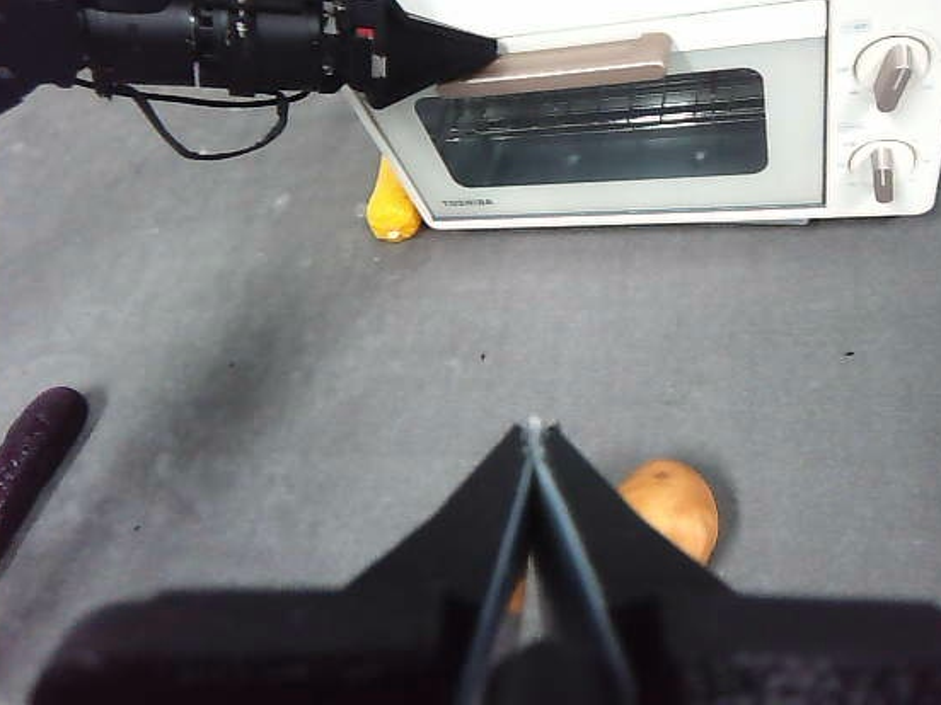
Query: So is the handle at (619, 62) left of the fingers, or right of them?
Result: right
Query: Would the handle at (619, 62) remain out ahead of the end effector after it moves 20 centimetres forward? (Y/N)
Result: Y
